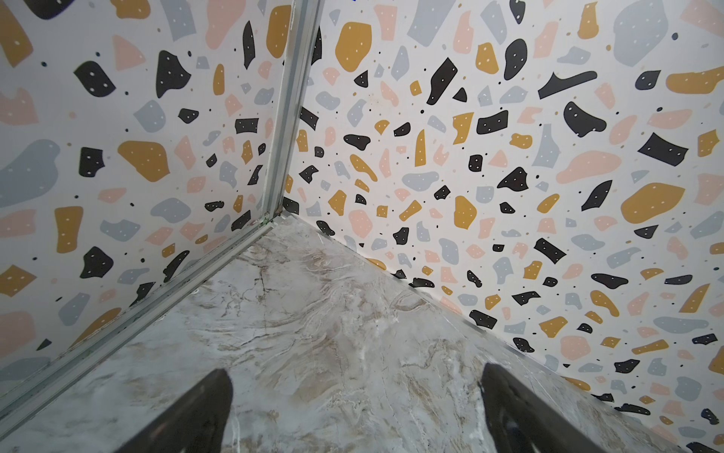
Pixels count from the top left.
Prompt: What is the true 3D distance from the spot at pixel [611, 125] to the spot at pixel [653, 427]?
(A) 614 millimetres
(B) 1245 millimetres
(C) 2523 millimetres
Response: (A) 614 millimetres

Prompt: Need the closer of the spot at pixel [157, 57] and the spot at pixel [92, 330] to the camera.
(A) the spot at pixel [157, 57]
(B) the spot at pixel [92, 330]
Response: (A) the spot at pixel [157, 57]

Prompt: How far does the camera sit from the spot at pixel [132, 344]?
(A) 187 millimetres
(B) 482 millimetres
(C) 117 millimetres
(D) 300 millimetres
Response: (D) 300 millimetres

